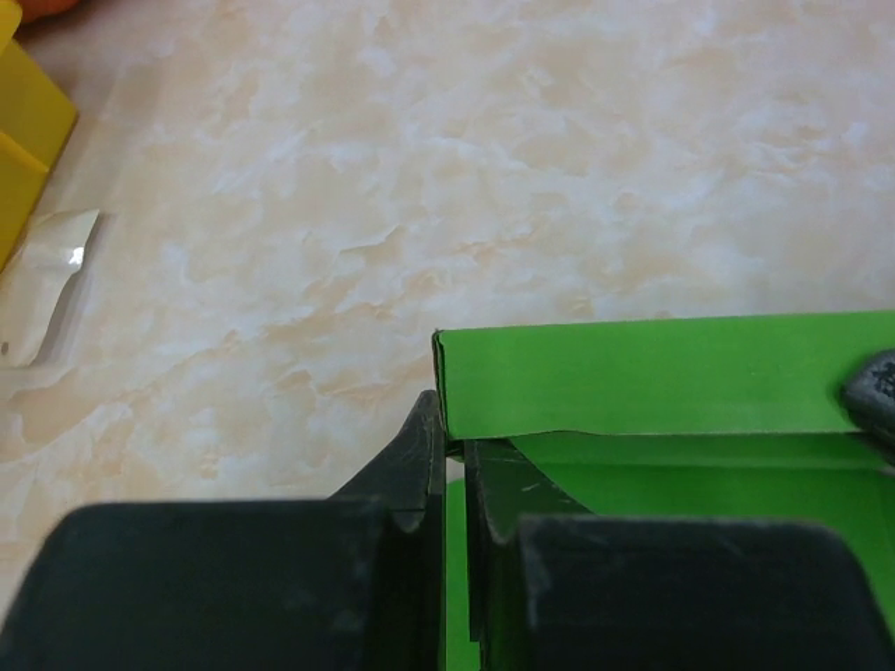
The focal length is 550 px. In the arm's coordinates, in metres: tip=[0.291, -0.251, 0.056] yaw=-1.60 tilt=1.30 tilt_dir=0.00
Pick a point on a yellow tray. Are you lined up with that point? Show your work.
Yellow tray: pixel (38, 115)
Going straight down, the gripper lands at: (458, 406)
Offset right in the picture ~ -0.207 m
Offset up in the picture ~ 0.158 m
Picture right, in the arm's axes = (cos(yaw), sin(yaw)) = (cos(-1.60), sin(-1.60)) = (-0.029, -1.000)
Picture up, in the arm's axes = (-sin(yaw), cos(yaw)) = (1.000, -0.029)
Move = offset right * picture right + offset up * picture up = -0.207 * (-0.029, -1.000) + 0.158 * (1.000, -0.029) = (0.164, 0.202) m
Goal = tip + move = (0.291, -0.251) + (0.164, 0.202) = (0.455, -0.049) m
Length of the move = sqrt(0.164**2 + 0.202**2) = 0.260 m
Lined up (within 0.02 m)? 0.260 >= 0.02, so no
